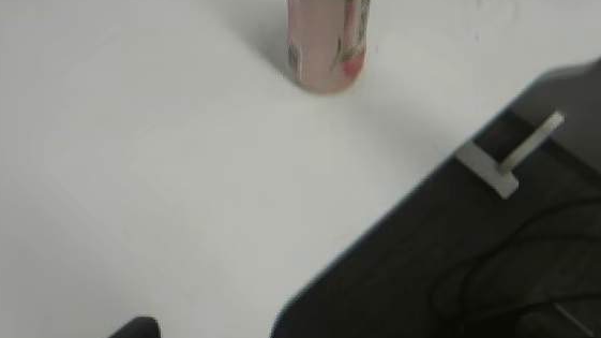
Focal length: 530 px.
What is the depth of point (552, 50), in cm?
43.7
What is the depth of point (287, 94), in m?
0.41
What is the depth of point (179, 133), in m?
0.39
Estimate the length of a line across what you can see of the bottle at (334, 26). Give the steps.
Physical span ≈ 5.2 cm
Opposite edges: (289, 26), (366, 26)
Apparent span = 366 − 289 = 77 px
